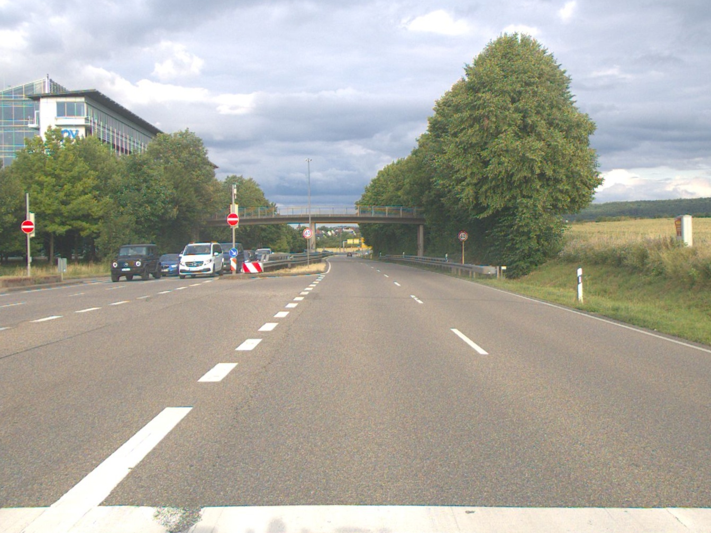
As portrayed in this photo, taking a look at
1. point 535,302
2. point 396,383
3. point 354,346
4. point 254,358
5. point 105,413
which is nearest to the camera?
point 105,413

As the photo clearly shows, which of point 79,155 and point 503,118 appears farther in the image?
point 79,155

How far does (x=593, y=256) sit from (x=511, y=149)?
961 centimetres

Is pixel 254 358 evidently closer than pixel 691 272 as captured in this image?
Yes

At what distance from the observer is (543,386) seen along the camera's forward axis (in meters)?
9.52

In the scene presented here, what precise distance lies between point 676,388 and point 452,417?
3192mm

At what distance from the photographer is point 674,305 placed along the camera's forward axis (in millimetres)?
24300

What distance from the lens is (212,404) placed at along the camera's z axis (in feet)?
27.5

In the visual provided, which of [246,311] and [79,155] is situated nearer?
[246,311]

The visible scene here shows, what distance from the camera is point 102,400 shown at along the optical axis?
28.3ft

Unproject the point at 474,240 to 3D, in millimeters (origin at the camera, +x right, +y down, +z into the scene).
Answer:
(9378, -1915, 66801)

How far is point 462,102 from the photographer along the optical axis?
48.0 m

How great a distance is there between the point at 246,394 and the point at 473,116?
39.9 metres

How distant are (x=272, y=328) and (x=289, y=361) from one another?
15.4ft

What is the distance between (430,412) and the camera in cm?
809

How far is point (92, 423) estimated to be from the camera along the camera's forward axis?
7574 millimetres

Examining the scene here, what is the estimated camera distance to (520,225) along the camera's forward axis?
153ft

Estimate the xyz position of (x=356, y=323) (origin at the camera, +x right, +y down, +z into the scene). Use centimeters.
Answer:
(2, 111, 1766)

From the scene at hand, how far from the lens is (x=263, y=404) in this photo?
27.5 ft

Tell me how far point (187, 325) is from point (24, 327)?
3.31 metres

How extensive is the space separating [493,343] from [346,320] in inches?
195

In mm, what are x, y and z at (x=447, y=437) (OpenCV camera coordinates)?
(745, 1326, 6962)

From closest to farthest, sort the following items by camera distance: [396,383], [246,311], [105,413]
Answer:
[105,413]
[396,383]
[246,311]
